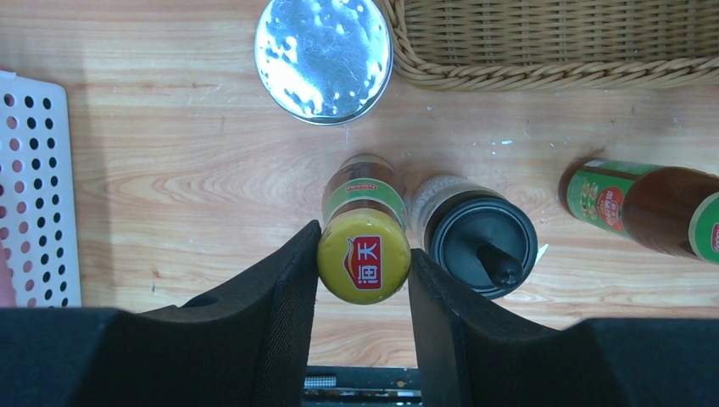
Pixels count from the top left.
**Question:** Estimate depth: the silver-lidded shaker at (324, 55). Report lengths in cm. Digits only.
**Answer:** 14.8

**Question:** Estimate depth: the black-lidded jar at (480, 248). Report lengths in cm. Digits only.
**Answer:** 20.2

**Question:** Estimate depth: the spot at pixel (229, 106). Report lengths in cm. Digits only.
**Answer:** 29.8

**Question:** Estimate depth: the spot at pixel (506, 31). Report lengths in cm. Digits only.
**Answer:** 27.7

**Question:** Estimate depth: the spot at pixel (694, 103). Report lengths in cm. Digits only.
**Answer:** 29.6

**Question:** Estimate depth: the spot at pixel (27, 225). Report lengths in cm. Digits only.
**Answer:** 26.5

